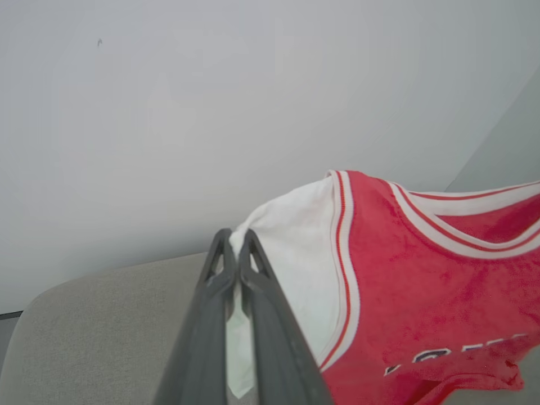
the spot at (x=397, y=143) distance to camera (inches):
22.3
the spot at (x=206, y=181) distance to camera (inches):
19.8
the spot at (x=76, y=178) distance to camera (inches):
16.6
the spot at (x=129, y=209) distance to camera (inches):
19.7
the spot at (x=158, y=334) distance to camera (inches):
15.7
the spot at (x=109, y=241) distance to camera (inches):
21.8
